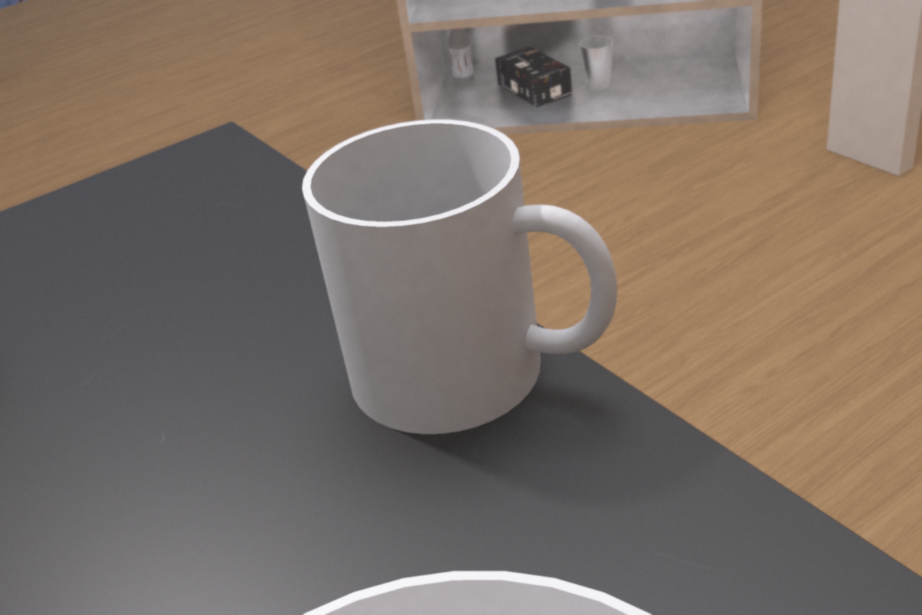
the mug located at (x=441, y=274) z-depth (metres):
0.372
the point at (x=468, y=389) distance from lens (metres):
0.404
the point at (x=693, y=35) depth (from camera) (metres):
2.290
depth at the point at (x=528, y=387) (metres):
0.426
Distance (the mug located at (x=441, y=274), the point at (x=468, y=389)) (metres):
0.055
the point at (x=381, y=262) z-depth (metres):
0.369
